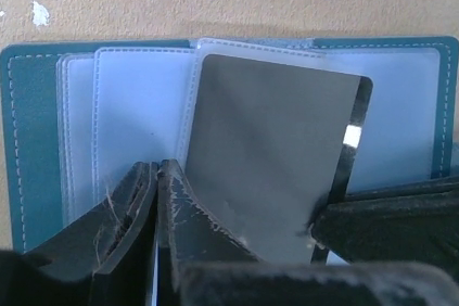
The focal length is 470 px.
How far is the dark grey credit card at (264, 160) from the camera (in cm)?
16.1
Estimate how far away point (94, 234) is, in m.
0.084
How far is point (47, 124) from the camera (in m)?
0.146
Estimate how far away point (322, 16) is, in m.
0.161
